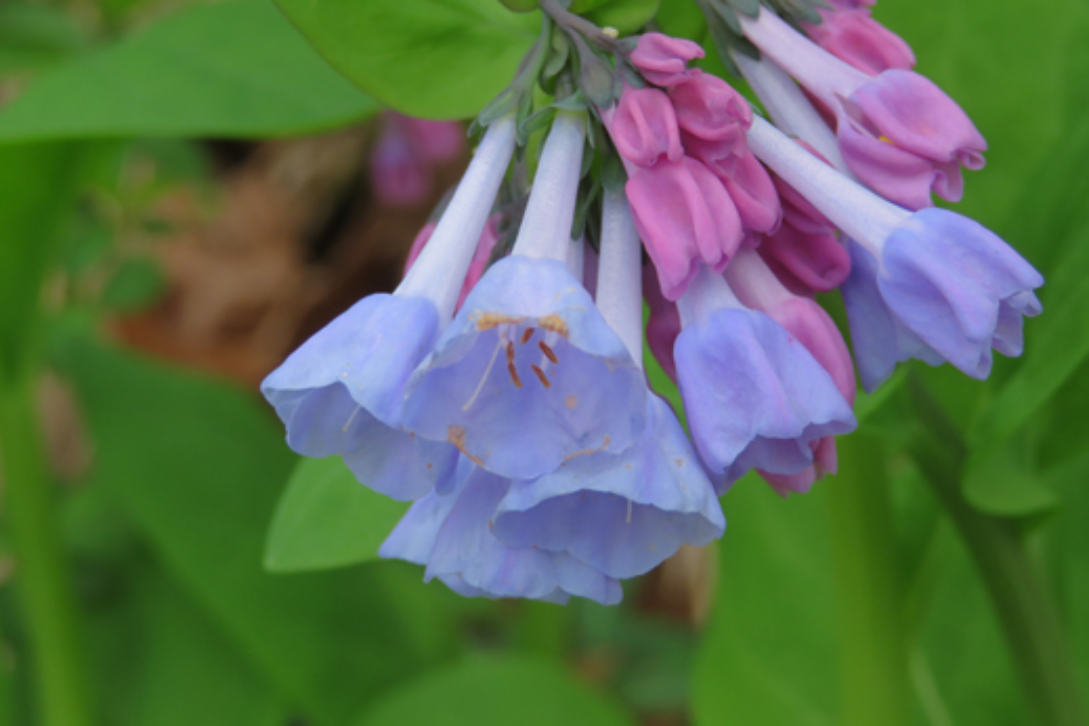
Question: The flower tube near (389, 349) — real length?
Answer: My estimate is 2.4 cm.

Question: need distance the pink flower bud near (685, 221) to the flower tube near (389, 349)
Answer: It comes to 2.1 cm.

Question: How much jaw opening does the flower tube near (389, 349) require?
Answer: Close to 1.1 cm.

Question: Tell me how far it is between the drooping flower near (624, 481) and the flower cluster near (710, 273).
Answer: I get 1.7 cm.

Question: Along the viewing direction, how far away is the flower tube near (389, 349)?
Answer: I'd say 11.2 cm.

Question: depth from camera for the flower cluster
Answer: 11.8 cm from the camera.

